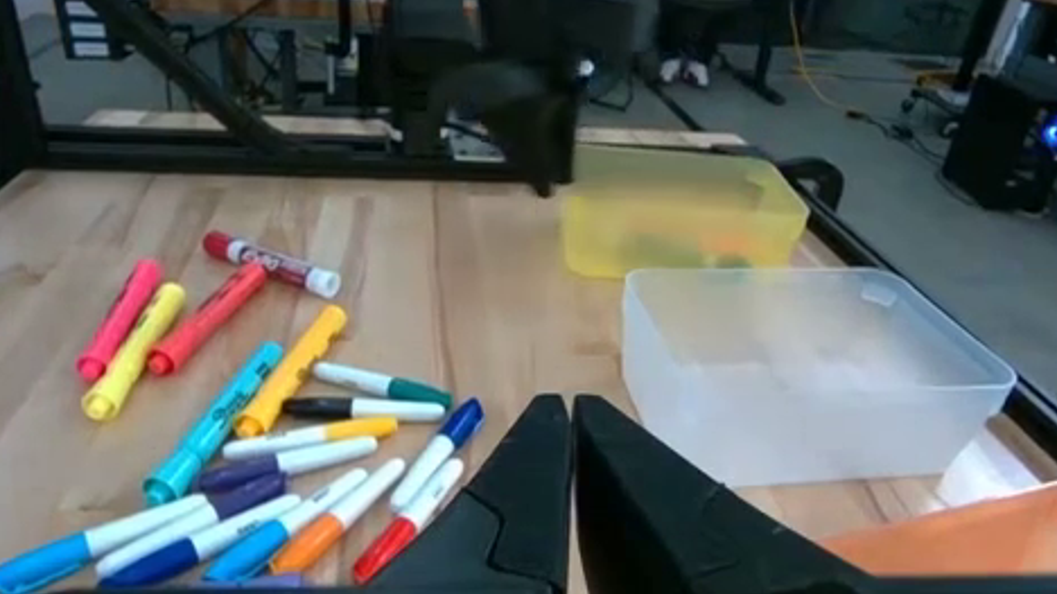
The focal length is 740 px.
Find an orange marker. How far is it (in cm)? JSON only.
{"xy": [299, 554], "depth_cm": 31.7}
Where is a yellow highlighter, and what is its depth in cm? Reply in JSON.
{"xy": [102, 400], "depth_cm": 38.4}
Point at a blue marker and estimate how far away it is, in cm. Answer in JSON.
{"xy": [172, 475], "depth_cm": 34.2}
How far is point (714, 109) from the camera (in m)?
4.118
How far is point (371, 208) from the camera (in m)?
0.654
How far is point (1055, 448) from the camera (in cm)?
42.4
